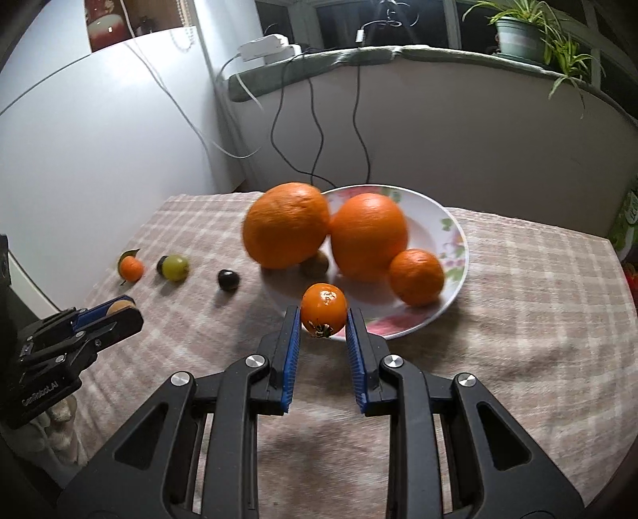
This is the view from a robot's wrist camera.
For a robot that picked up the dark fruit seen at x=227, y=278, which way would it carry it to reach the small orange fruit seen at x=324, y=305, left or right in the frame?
right

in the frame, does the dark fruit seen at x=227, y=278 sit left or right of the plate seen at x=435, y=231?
left

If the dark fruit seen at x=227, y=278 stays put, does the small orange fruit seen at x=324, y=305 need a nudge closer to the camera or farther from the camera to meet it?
farther

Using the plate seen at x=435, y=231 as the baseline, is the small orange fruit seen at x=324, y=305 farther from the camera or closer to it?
closer

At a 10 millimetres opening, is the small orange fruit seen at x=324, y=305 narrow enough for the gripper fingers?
No

